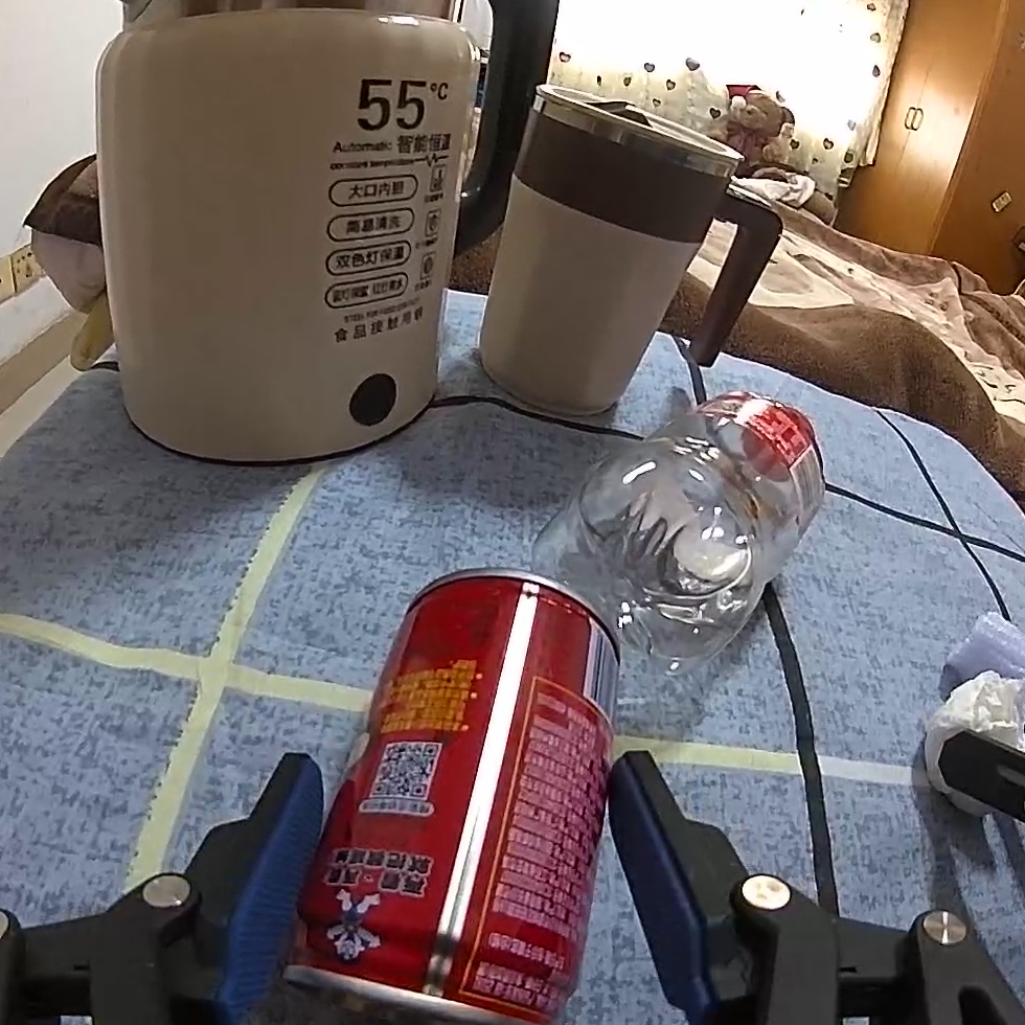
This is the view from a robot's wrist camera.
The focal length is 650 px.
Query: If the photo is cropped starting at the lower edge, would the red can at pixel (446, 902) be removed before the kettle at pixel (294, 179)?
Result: yes
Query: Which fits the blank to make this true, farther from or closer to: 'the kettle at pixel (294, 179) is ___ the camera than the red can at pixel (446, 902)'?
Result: farther from
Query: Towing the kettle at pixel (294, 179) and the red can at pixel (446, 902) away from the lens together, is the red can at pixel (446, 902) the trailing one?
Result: yes
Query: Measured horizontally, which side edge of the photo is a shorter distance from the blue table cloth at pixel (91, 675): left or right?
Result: left
